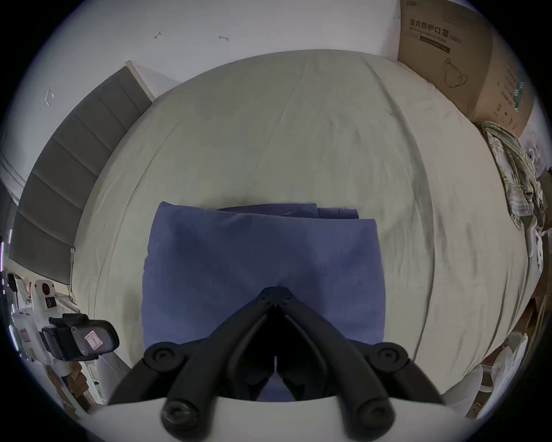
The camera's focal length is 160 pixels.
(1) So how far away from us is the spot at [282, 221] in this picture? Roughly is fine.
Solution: It's about 13 cm away.
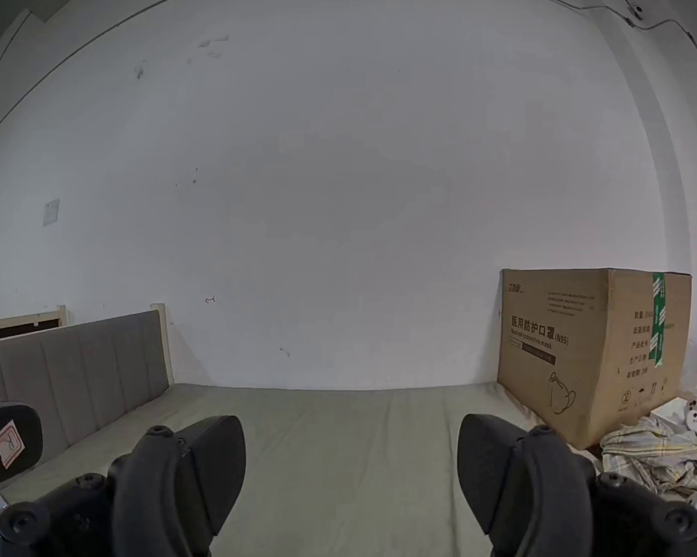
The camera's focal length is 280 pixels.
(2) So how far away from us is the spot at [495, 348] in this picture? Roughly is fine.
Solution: It's about 110 cm away.
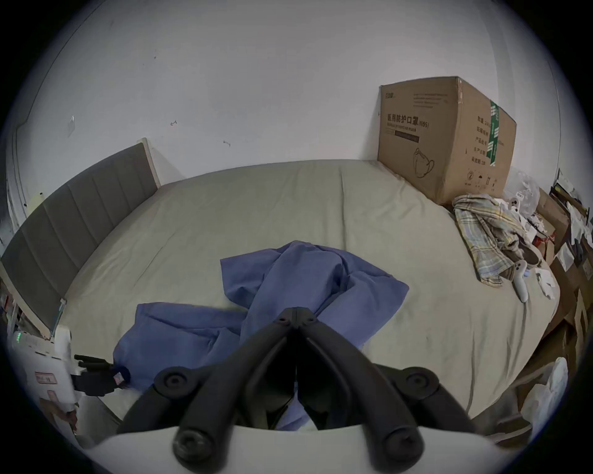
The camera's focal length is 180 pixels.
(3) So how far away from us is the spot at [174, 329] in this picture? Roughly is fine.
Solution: It's about 22 cm away.
